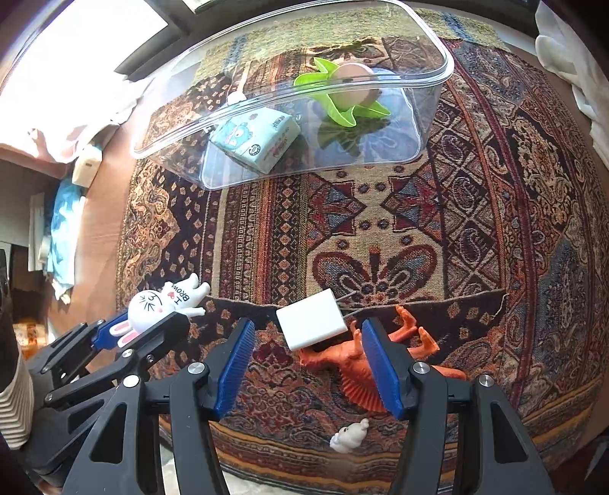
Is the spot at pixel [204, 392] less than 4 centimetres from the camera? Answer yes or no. no
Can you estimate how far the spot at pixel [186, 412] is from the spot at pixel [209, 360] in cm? about 3.0 centimetres
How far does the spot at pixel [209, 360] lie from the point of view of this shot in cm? about 7.8 centimetres
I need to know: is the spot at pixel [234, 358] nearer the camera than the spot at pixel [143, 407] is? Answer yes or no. no
